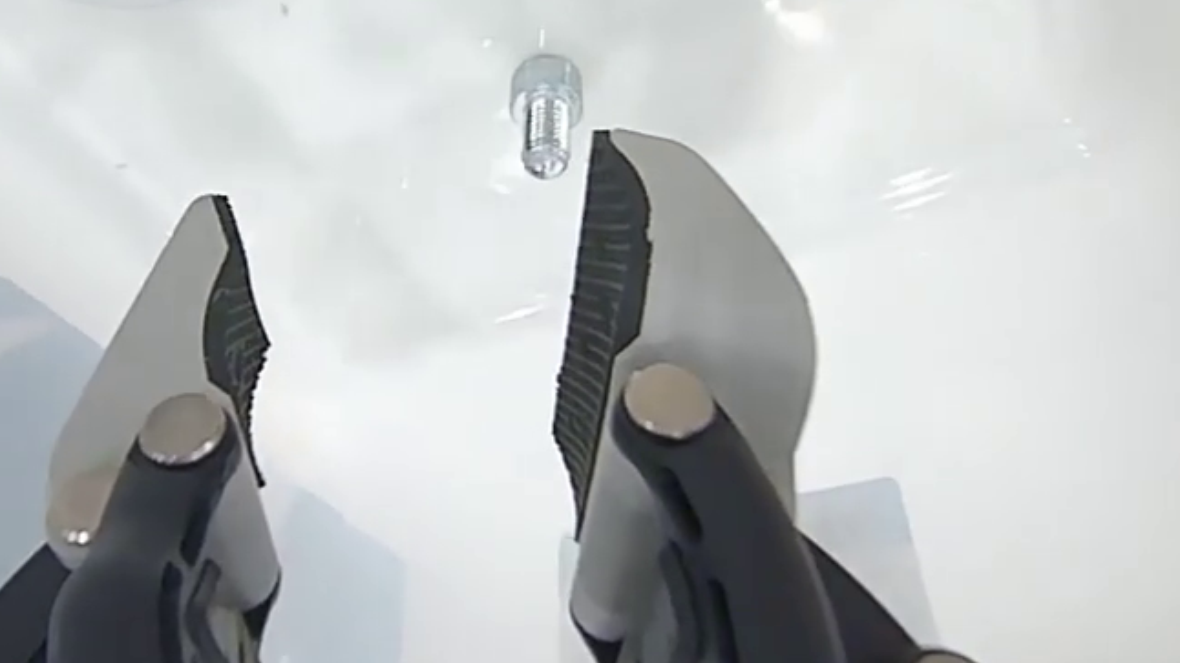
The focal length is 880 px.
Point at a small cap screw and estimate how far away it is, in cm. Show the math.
Pixel: (537, 115)
Edges: (546, 52), (546, 179)
Apparent size = 179 − 52 = 127 px
True size ≈ 2.2 cm
Distance = focal length × true size / apparent size = 880 × 2.2 / 127 = 15.2 cm
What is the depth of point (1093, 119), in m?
0.149
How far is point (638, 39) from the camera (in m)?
0.145
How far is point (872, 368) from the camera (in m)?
0.203
